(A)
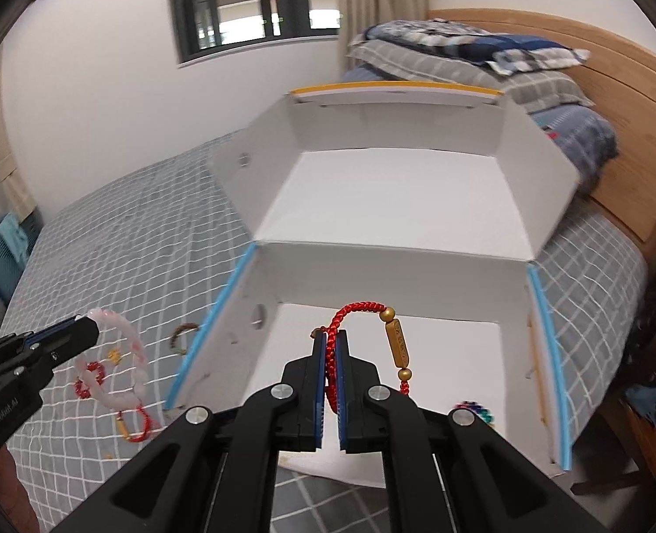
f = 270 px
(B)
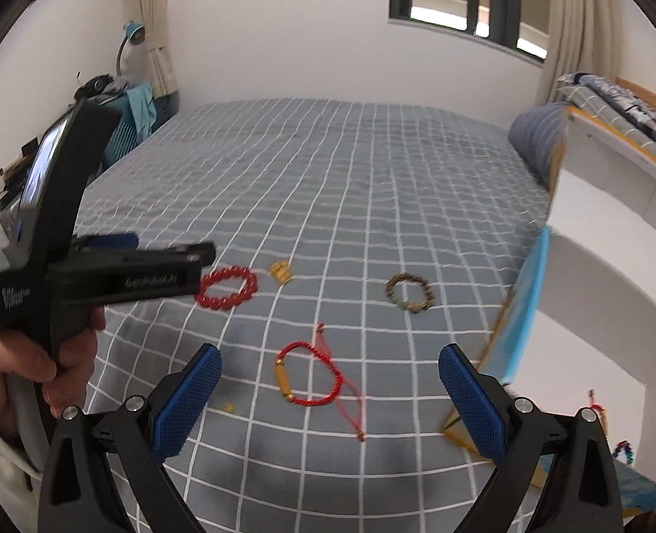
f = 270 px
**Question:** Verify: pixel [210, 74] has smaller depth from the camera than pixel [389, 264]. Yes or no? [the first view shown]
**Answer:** no

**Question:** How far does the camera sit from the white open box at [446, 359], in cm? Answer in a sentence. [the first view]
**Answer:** It's roughly 29.7 centimeters from the lens.

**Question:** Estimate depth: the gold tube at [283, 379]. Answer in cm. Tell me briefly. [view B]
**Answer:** 22.7 centimeters, roughly.

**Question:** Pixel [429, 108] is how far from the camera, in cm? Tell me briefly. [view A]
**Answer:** Roughly 34.0 centimeters from the viewpoint.

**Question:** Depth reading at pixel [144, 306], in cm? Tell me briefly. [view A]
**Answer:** Around 42.3 centimeters.

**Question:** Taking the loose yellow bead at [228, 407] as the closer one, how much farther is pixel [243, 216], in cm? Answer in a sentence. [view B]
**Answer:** Pixel [243, 216] sits 22.3 centimeters further back.

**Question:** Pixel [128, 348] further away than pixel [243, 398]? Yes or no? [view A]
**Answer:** yes

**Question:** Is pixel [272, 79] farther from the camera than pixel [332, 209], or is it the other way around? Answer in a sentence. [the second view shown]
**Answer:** Pixel [272, 79] lies farther out.

